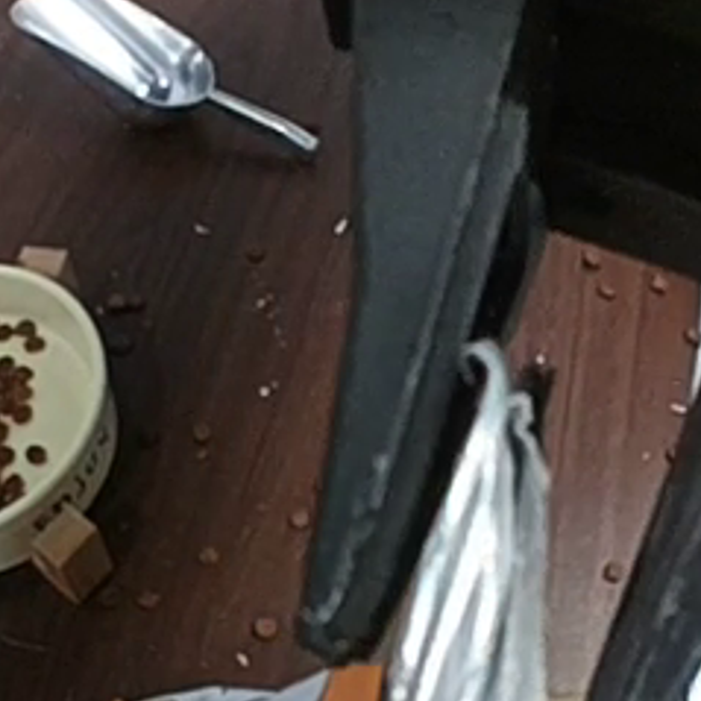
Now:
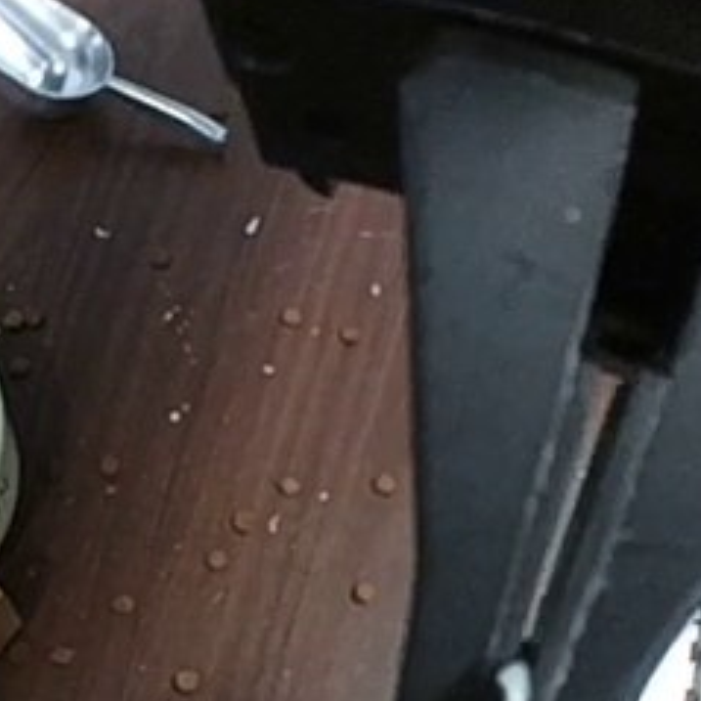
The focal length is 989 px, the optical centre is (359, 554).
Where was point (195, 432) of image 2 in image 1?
[282, 406]
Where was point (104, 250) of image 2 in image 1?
[202, 244]
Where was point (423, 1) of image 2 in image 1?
moved
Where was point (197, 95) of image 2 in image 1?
[292, 108]
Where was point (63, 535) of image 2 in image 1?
[155, 493]
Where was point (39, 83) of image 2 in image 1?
[146, 93]
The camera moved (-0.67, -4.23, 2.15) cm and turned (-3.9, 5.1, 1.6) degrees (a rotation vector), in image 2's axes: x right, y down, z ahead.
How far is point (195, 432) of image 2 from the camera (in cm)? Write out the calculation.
In image 1: (282, 406)
Lens distortion: small
Corrected for the turn = (282, 406) rotated by (3.9, -5.1, -1.6) degrees = (186, 338)
Parallax in y = 338 - 432 = -94 px
Pixels from centre = 338 - 554 = -216 px
Depth = (focal length · move down - pixels from centre · move ahead) / parallax = (989 · (-4.23) - (-216) · 2.15) / (-94) = (-4183.47 - (-464.4)) / (-94) = -3719.07 / (-94) = 39.6 cm
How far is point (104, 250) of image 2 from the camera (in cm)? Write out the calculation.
In image 1: (202, 244)
Lens distortion: too large to triangulate
Estimated depth ≈ 41.6 cm
